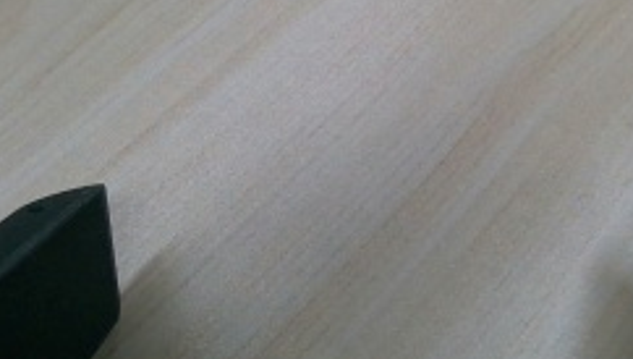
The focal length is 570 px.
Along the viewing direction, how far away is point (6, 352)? 62 millimeters
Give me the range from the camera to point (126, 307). 99 millimeters
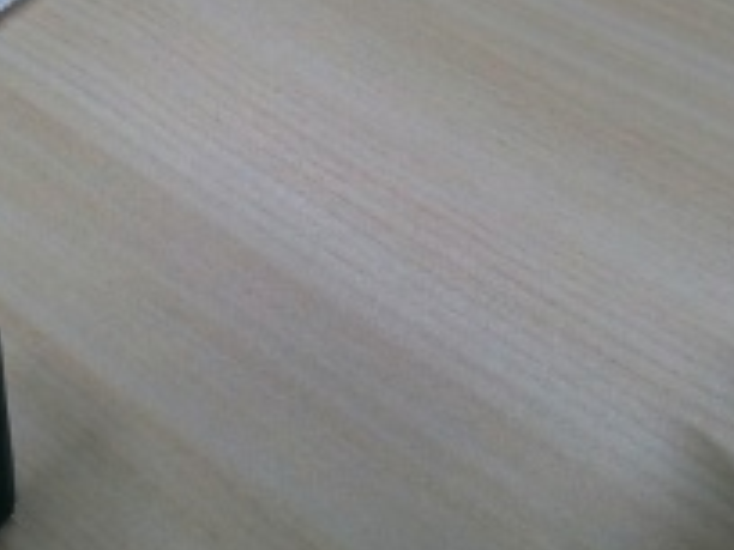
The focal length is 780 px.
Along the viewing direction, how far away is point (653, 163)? 128 millimeters
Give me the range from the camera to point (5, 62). 129 millimeters
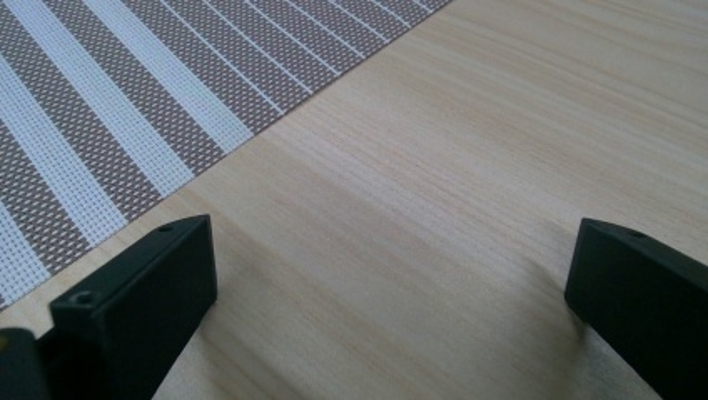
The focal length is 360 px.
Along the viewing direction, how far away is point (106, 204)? 111 millimeters
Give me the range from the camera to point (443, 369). 91 millimeters
